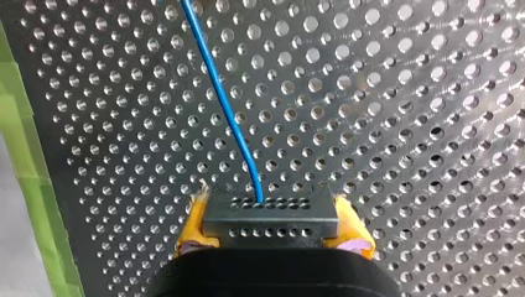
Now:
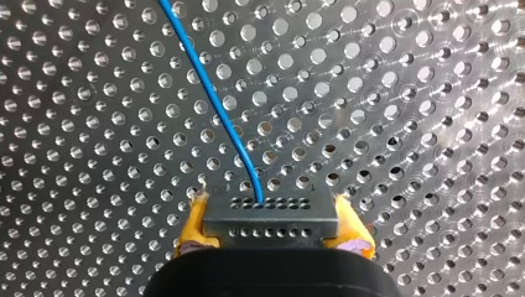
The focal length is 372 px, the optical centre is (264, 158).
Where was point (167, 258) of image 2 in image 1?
hidden
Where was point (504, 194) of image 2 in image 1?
out of view
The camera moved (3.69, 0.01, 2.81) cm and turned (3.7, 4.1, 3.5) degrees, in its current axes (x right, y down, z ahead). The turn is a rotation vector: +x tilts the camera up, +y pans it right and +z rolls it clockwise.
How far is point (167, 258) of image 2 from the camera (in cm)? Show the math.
In image 1: hidden, so can't triangulate
Depth ≈ 29.0 cm
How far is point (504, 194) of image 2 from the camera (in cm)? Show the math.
In image 1: out of view, so can't triangulate
Depth ≈ 23.6 cm
